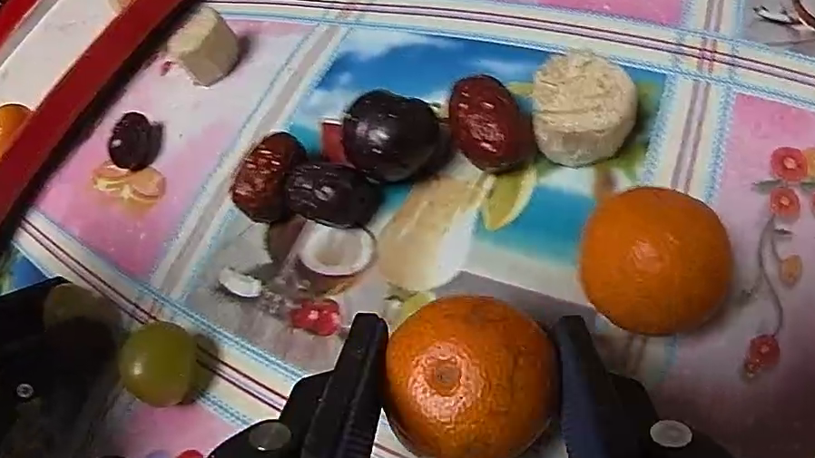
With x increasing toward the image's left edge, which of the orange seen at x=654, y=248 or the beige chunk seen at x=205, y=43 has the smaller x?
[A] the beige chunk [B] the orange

B

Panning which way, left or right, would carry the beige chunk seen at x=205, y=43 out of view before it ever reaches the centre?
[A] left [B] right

B

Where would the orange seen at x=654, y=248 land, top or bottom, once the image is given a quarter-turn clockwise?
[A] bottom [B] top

A

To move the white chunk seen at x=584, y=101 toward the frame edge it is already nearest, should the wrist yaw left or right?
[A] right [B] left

B

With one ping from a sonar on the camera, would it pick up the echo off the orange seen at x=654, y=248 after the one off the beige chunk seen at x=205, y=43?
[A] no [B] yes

A

